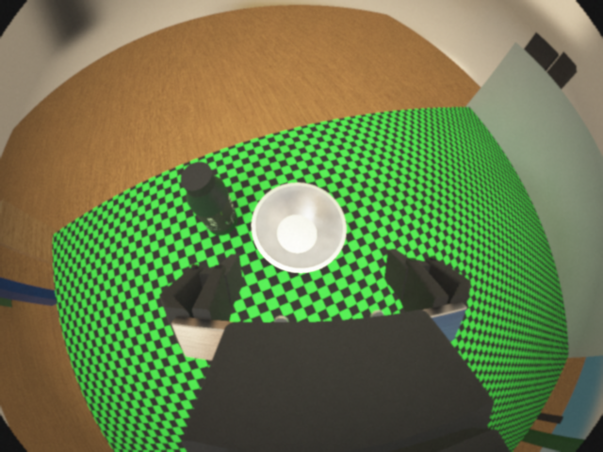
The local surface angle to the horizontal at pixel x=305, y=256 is 45 degrees.
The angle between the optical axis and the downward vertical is 21 degrees.
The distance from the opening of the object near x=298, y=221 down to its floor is 1.3 inches.
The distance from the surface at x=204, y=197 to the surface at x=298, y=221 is 5.0 inches.
